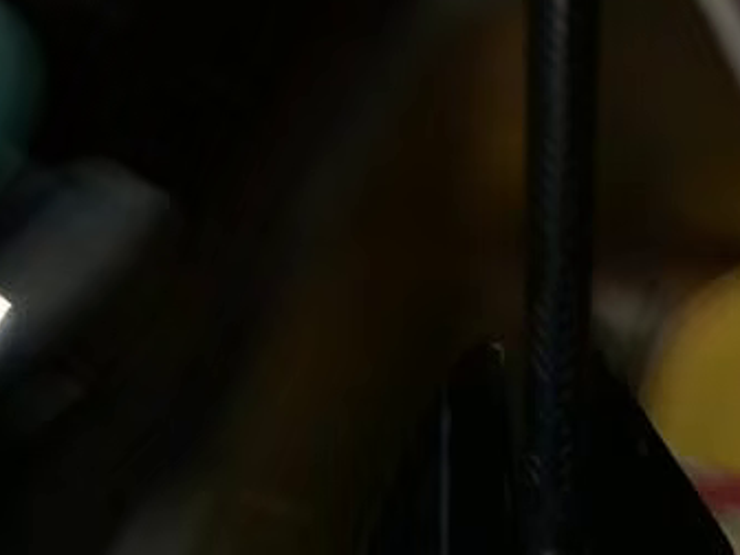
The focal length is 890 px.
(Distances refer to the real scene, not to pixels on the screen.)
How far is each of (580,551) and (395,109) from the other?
25.8cm

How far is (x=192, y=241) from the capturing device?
0.219m

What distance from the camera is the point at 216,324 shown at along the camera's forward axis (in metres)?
0.223

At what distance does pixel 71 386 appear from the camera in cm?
18.4

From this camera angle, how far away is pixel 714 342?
0.397 m

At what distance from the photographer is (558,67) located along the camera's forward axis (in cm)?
7.0

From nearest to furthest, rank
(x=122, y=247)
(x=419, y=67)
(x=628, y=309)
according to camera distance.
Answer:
(x=122, y=247) < (x=419, y=67) < (x=628, y=309)

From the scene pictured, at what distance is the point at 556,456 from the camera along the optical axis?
74 millimetres

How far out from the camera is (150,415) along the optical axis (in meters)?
0.200

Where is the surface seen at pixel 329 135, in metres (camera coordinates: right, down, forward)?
(-0.013, -0.045, 0.278)

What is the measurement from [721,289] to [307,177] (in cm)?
24.2

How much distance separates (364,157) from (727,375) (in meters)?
0.206

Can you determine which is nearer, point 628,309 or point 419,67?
point 419,67

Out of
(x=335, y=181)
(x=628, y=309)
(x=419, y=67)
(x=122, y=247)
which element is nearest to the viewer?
(x=122, y=247)

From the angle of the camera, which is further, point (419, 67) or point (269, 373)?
point (419, 67)

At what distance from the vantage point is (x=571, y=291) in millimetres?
74

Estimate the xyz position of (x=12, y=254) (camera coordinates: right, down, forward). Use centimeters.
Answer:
(-7.5, -0.5, 19.3)

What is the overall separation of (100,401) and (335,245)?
101mm

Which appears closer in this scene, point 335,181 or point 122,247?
point 122,247

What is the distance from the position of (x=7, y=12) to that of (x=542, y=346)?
0.241 m

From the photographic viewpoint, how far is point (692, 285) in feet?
1.394

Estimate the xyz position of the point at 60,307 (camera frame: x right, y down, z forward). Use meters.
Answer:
(-0.061, 0.005, 0.182)

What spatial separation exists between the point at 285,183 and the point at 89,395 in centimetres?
9.0
